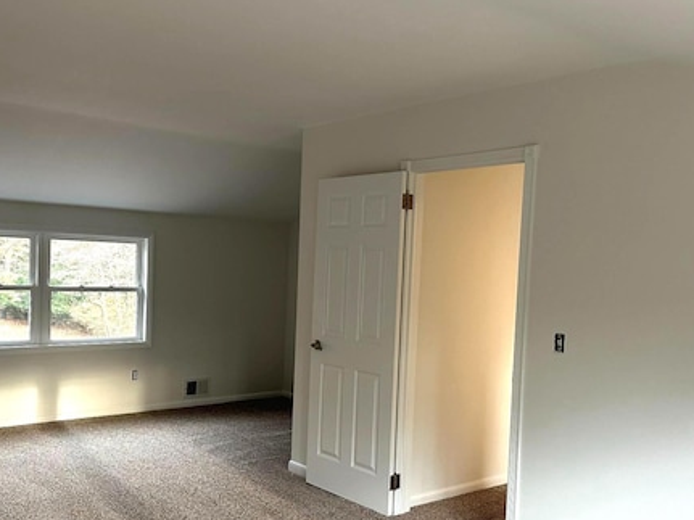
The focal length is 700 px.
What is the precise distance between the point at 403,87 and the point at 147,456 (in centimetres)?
321

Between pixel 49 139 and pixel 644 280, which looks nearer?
pixel 644 280

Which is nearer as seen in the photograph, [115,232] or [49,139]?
[49,139]

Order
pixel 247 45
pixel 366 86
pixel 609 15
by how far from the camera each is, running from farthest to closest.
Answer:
pixel 366 86 > pixel 247 45 > pixel 609 15

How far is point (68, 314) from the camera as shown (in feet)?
20.4

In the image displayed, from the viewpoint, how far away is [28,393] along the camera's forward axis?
233 inches

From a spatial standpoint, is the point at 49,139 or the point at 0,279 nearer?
the point at 49,139

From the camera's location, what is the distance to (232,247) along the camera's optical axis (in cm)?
722

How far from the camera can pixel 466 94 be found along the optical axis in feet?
12.3

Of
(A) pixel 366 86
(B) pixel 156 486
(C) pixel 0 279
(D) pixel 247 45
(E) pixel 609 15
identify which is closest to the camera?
(E) pixel 609 15

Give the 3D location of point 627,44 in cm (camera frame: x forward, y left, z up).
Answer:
(278, -107, 82)

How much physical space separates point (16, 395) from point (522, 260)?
454 cm

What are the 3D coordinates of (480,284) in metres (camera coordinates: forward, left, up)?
(4.46, -0.84, -0.16)

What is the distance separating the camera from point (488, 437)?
182 inches

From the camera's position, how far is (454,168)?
3.83 meters

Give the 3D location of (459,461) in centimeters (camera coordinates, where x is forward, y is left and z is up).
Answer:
(445, -72, -129)

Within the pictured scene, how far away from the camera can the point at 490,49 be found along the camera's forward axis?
9.60 ft

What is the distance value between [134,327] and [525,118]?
4521mm

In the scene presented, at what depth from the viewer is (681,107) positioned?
291 centimetres

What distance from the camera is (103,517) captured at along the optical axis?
375 centimetres

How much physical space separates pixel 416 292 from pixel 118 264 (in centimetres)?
354

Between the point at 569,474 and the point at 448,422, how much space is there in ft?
3.97

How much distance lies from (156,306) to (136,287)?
270 mm
